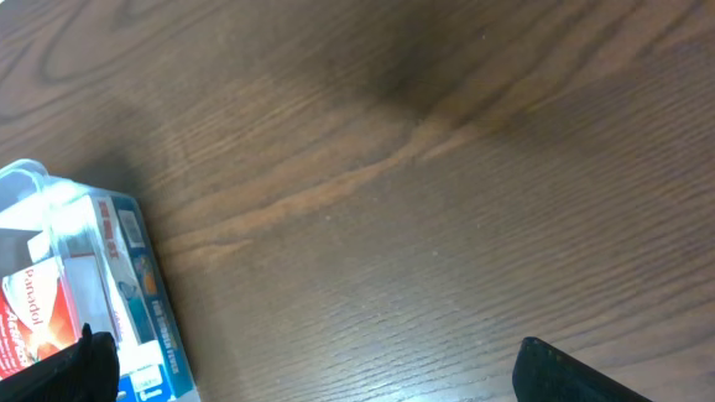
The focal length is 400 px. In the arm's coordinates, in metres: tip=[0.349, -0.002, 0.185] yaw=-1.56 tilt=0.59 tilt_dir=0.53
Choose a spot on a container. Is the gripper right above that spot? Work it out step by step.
Container: at (20, 222)
Spot straight below the gripper: (404, 291)
Error right in the image ~ -0.299 m
Error up in the image ~ 0.048 m
Image right, in the arm's axes = (cos(yaw), sin(yaw)) = (cos(-1.56), sin(-1.56)) = (0.011, -1.000)
Image up, in the arm's axes = (-sin(yaw), cos(yaw)) = (1.000, 0.011)
Move = error right * image right + error up * image up = -0.299 * (0.011, -1.000) + 0.048 * (1.000, 0.011) = (0.045, 0.300) m
Goal = tip + move = (0.349, -0.002) + (0.045, 0.300) = (0.394, 0.298) m
Length of the move = sqrt(0.045**2 + 0.300**2) = 0.303 m
Lined up (within 0.02 m)? 0.303 >= 0.02, so no
